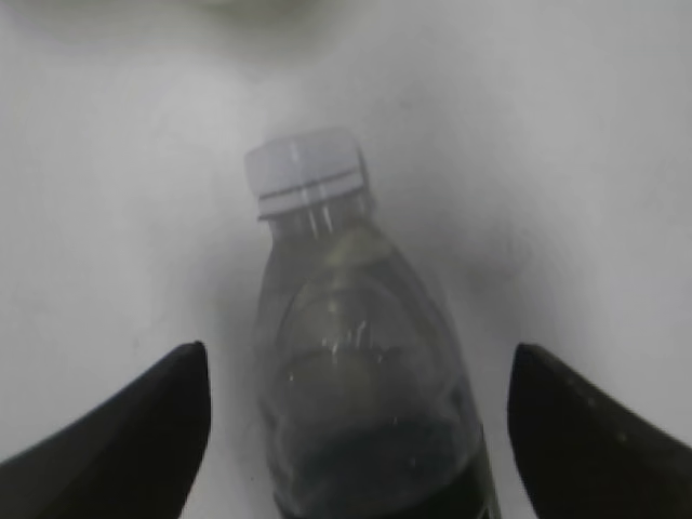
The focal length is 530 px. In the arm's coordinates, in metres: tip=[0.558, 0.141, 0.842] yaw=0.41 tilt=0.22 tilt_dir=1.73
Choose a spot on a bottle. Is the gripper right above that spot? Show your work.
Bottle: pixel (369, 377)
Going straight down, the gripper lands at: (346, 328)
Gap right in the image: about 0.007 m
Gap up in the image: about -0.015 m
Image right, in the arm's axes = (cos(yaw), sin(yaw)) = (cos(0.41), sin(0.41)) = (0.917, 0.399)
Image up, in the arm's axes = (-sin(yaw), cos(yaw)) = (-0.399, 0.917)
Move = gap right * image right + gap up * image up = 0.007 * (0.917, 0.399) + (-0.015) * (-0.399, 0.917) = (0.012, -0.011) m
Goal = tip + move = (0.558, 0.141) + (0.012, -0.011) = (0.570, 0.130) m
Length of the move = sqrt(0.012^2 + (-0.011)^2) = 0.016 m
Lined up (within 0.02 m)? 0.016 < 0.02, so yes
